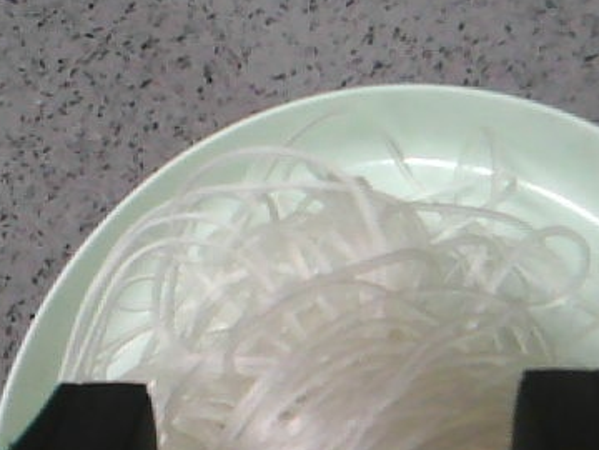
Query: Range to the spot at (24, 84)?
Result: Approximately 25.1 centimeters
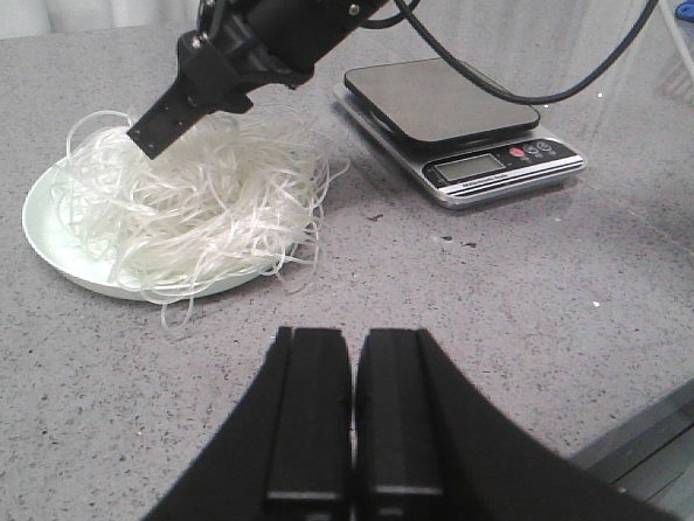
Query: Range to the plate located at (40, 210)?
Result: Approximately 37.8 centimeters
